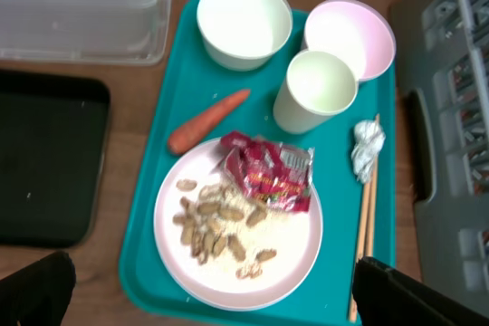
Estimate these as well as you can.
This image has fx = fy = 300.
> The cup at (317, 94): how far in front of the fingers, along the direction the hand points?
28.3 cm or so.
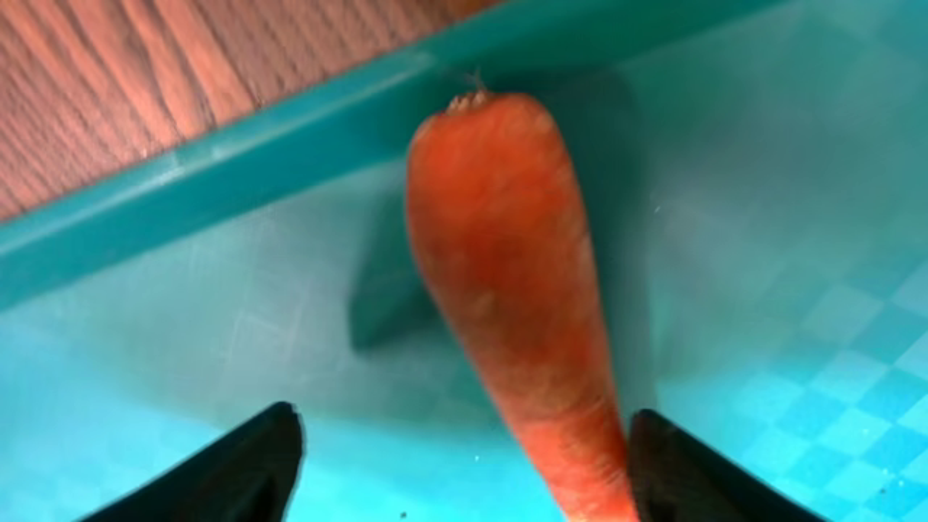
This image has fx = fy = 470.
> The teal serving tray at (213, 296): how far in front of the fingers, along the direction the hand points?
2.2 cm or so.
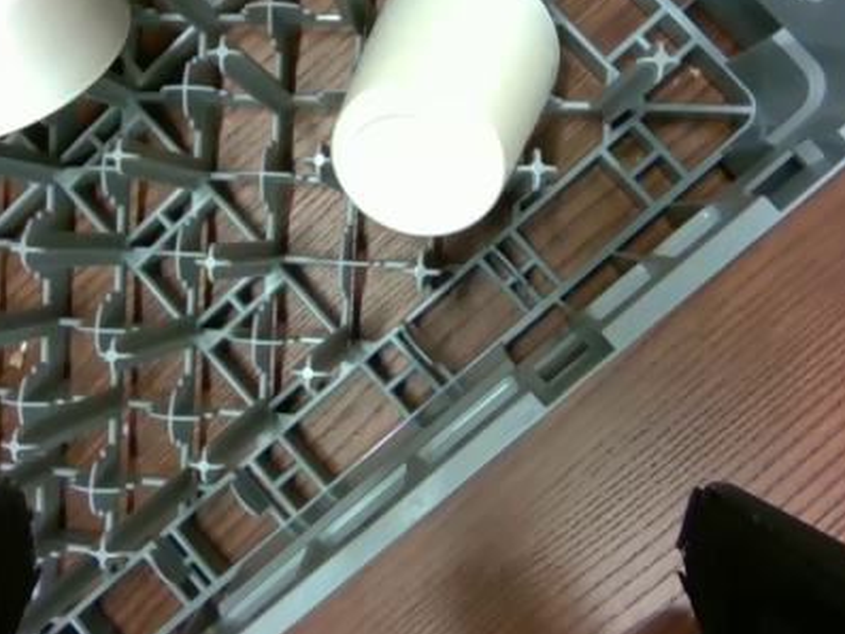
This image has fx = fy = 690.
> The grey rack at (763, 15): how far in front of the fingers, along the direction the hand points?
20.4 cm or so.
